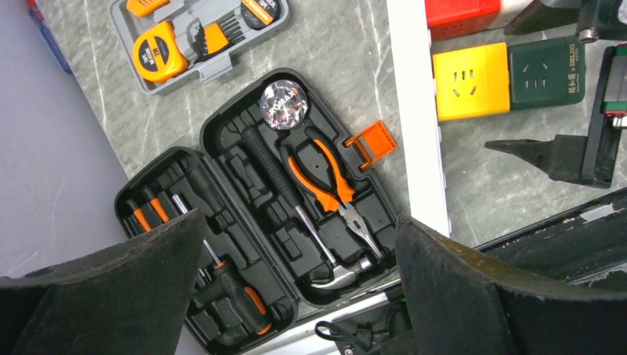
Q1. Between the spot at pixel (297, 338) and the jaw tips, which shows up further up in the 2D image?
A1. the jaw tips

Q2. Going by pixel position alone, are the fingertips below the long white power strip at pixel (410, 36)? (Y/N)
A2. Y

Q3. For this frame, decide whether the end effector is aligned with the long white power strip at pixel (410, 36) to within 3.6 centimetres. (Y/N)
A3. N

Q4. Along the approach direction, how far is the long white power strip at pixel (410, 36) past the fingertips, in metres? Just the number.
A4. 0.180

